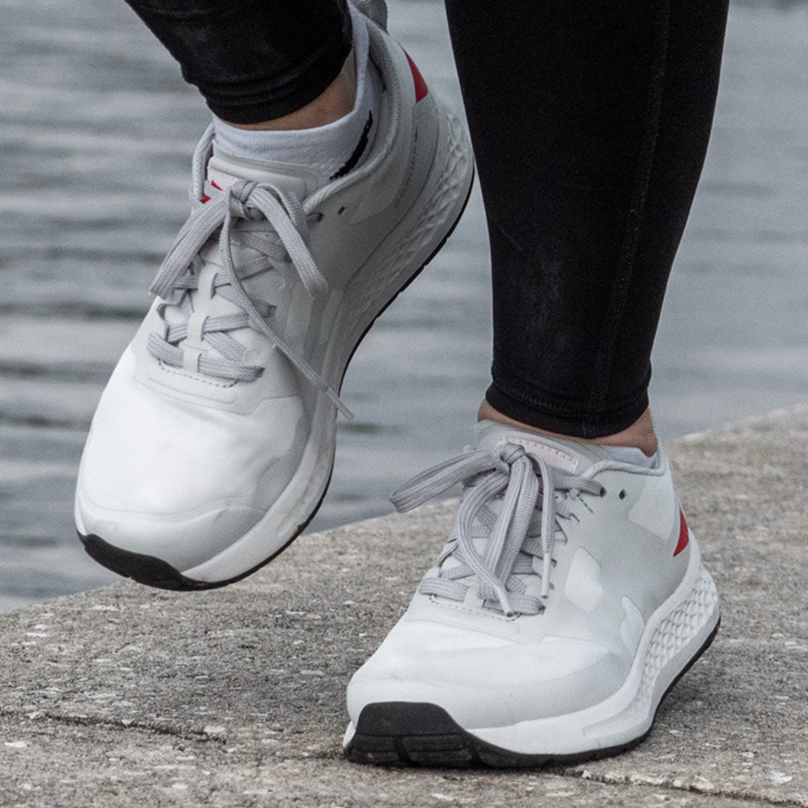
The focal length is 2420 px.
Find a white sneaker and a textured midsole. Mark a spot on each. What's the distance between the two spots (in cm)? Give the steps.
White sneaker: at (538, 613), depth: about 98.3 cm
Textured midsole: at (340, 351), depth: about 106.4 cm
Difference across the image: about 13.6 cm
Depth difference = 106.4 - 98.3 = 8.1 cm
Total distance = sqrt(difference across the image^2 + depth difference^2) = sqrt(13.6^2 + 8.1^2) = 15.8 cm
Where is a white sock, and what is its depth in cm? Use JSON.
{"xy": [318, 140], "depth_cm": 99.9}
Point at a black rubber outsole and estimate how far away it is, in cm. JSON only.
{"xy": [170, 573], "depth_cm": 98.0}
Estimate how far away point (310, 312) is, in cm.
102.9
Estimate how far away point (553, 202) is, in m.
0.965
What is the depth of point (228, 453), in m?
0.995
